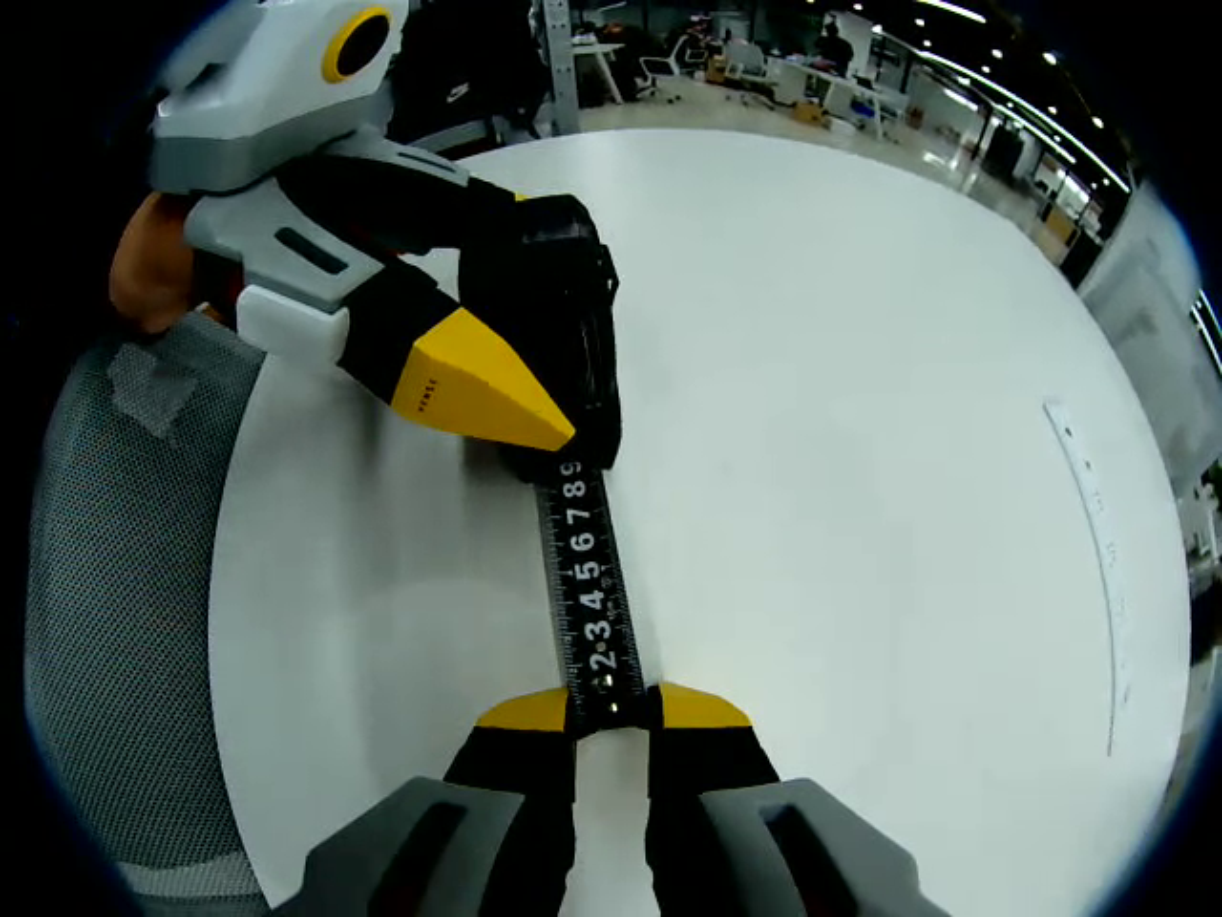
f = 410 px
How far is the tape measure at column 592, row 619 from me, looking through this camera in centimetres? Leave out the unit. 11.4
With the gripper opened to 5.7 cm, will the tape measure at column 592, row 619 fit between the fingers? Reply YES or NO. YES
